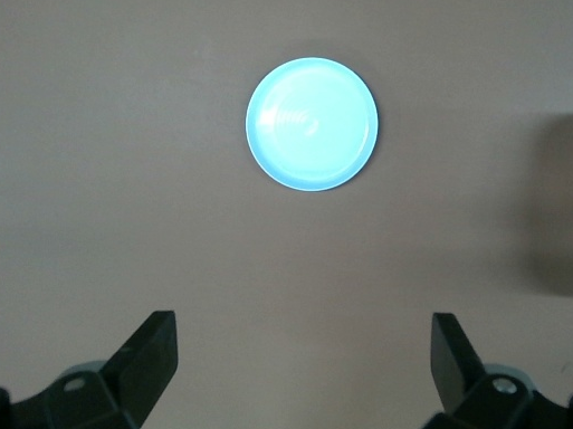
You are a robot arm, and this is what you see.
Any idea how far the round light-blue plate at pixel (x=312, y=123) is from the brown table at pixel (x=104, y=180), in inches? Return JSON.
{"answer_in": 12.8}
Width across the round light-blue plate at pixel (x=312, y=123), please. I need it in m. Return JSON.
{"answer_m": 0.185}
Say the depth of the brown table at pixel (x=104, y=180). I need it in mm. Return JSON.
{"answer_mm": 646}
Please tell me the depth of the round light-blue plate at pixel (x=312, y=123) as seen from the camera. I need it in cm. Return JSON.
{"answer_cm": 61.8}
